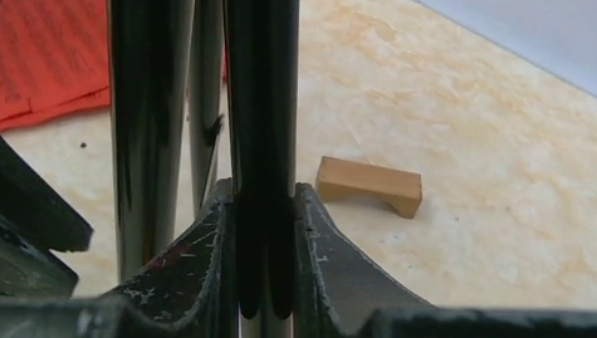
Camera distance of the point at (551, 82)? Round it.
Maybe 0.55 metres.

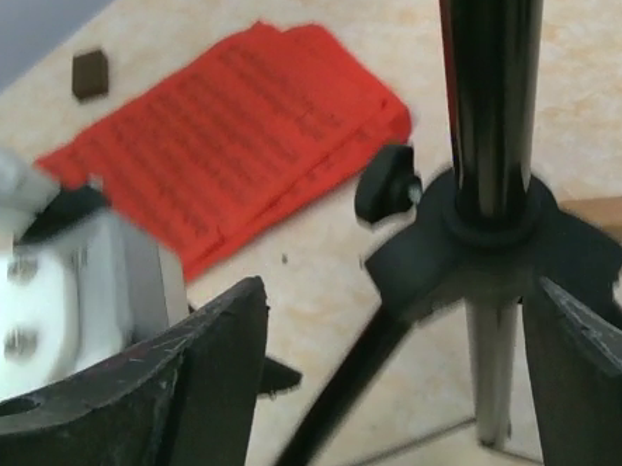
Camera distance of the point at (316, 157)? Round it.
Maybe 0.51 metres.

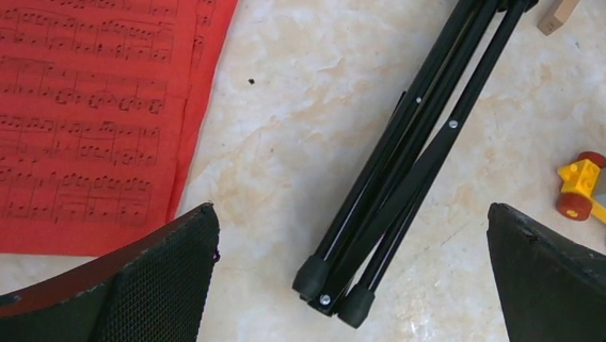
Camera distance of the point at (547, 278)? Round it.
Maybe 0.10 metres.

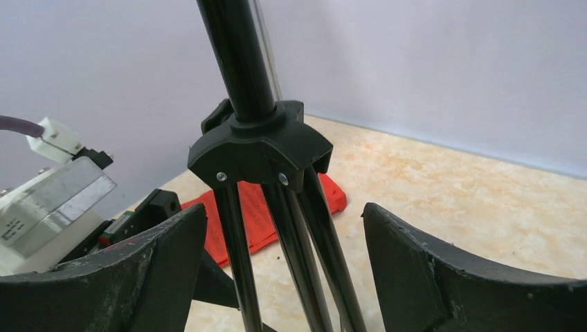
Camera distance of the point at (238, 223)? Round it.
Maybe 0.15 metres.

